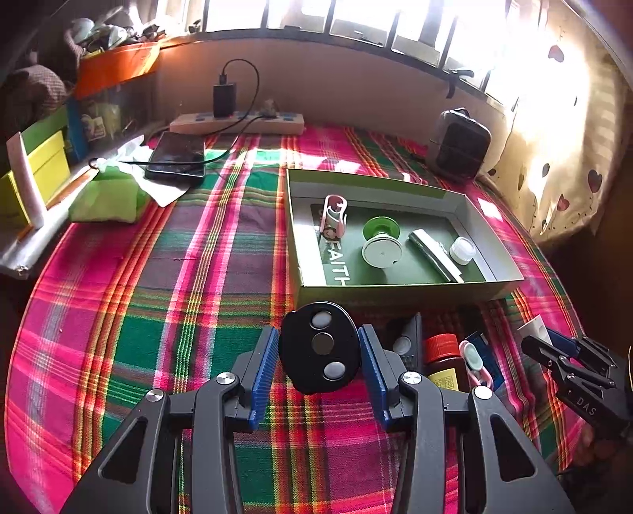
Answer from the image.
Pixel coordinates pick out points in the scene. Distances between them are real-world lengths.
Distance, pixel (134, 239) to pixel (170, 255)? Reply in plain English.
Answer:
Roughly 5.3 cm.
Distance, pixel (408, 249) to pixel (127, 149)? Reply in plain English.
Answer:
Roughly 35.1 cm.
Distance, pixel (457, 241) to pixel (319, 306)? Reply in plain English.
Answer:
Roughly 19.6 cm.
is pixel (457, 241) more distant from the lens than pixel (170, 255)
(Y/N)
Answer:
Y
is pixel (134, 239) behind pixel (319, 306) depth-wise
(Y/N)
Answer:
Y
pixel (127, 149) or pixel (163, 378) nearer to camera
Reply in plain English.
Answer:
That would be pixel (163, 378).
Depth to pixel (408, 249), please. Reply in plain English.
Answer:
Close to 23.3 cm.
